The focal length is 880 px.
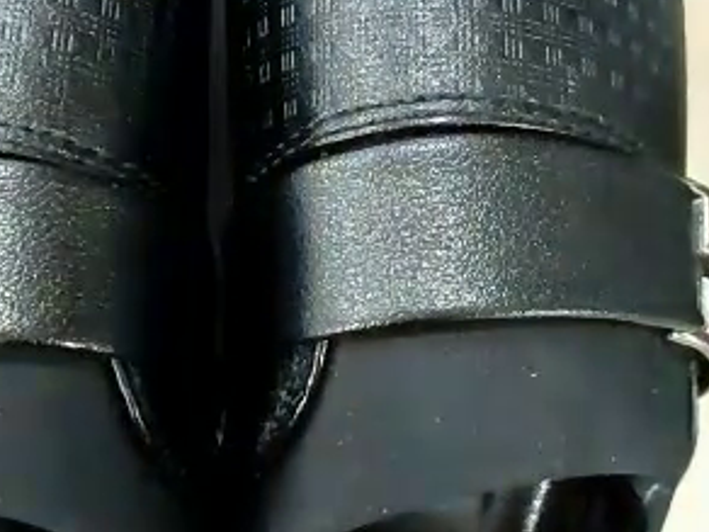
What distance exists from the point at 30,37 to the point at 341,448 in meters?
0.061

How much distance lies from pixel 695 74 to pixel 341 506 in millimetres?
287

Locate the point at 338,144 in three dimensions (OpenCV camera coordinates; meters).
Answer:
(-0.002, -0.014, 0.103)

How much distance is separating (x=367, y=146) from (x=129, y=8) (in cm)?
3.5

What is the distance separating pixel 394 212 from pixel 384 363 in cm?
1.7

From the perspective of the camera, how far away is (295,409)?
10.3 cm

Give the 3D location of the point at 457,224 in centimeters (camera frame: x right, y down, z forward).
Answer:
(1.2, -0.5, 9.8)

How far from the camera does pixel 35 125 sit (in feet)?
0.318

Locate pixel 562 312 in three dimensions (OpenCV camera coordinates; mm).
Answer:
(24, 5, 99)

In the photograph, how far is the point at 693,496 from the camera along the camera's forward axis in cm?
33.6

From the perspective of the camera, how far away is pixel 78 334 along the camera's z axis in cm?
9.6

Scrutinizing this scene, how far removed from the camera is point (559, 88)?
0.104 m

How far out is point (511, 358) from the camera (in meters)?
0.098

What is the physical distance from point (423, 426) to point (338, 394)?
1.0 centimetres

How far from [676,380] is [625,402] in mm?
11

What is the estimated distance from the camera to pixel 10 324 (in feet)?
0.300

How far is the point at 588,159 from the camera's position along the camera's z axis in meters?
0.103

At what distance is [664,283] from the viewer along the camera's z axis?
0.106 metres
